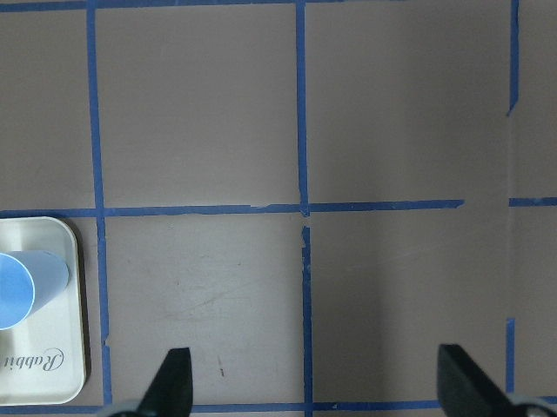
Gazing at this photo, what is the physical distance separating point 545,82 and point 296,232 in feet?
1.099

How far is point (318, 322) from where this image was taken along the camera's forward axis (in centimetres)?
47.9

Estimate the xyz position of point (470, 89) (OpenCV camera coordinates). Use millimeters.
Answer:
(218, -138, 463)

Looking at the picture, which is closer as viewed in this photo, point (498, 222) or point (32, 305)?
point (32, 305)

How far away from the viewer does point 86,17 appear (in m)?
0.461

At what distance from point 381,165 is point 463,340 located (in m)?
0.231

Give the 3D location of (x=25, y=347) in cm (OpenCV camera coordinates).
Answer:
(-30.5, 16.5, 48.1)

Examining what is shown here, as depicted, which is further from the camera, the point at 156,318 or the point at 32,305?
the point at 156,318

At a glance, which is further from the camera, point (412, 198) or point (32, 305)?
point (412, 198)

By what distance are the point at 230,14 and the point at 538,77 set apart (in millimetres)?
361

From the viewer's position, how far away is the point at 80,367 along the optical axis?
1.576 feet

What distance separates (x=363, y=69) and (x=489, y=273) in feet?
0.918

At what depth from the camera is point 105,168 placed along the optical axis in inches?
18.56

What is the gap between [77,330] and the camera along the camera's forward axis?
1.570 ft

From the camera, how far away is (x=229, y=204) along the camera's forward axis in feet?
1.551

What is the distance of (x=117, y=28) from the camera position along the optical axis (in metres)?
0.462

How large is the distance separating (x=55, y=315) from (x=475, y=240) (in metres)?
0.504

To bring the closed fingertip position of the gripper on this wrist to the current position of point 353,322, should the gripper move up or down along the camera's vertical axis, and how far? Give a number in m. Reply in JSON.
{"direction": "down", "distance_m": 0.076}

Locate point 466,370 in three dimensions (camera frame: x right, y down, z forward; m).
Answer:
(0.057, 0.050, 0.124)

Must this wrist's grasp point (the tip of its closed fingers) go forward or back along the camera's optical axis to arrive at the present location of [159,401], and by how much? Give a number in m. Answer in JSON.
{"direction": "back", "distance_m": 0.048}

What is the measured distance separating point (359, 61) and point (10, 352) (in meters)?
0.536

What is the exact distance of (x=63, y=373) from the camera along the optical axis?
0.482 m

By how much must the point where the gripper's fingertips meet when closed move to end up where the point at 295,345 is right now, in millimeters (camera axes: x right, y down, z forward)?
(5, 104, 321)

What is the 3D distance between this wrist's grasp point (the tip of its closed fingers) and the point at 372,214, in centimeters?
33.0

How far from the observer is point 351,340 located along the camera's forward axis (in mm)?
480
